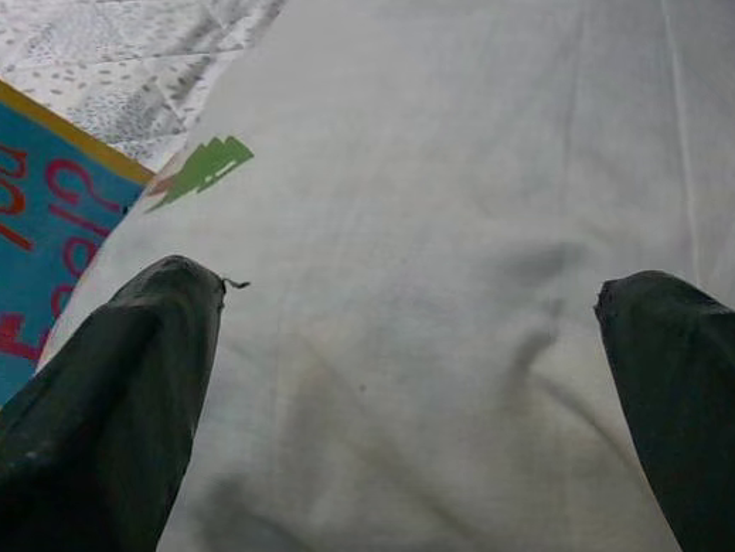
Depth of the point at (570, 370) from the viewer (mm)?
It's 147mm away.
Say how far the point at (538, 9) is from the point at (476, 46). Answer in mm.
Approximately 38mm.
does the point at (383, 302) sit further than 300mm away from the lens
No.
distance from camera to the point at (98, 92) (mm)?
Estimated at 438mm.
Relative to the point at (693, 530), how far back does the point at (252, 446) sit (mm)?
94mm farther.
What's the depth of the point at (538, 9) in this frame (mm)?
Roughly 233mm.
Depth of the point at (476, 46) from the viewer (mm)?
Close to 220mm.
